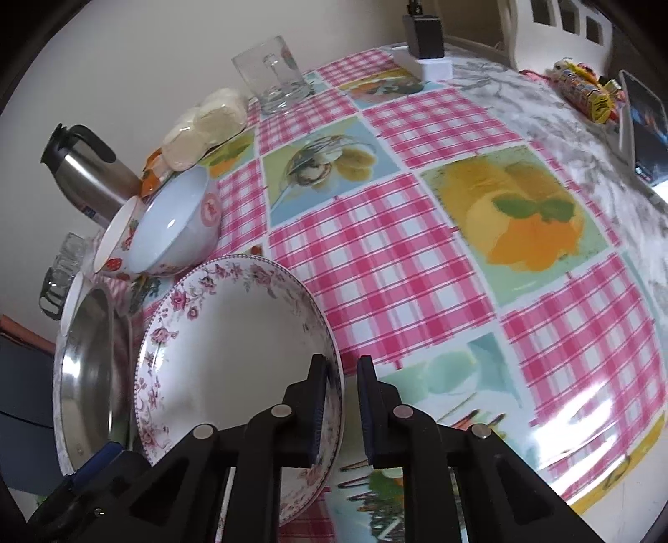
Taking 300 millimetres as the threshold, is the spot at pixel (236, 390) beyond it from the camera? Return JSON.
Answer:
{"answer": false}
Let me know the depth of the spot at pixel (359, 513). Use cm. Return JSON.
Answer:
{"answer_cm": 10.2}
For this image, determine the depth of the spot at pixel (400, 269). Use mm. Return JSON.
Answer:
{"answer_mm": 151}
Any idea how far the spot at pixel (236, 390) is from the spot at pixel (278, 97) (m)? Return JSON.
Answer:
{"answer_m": 0.387}
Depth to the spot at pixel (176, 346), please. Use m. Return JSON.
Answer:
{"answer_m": 0.177}
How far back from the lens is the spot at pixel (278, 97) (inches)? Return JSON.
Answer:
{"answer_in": 11.6}
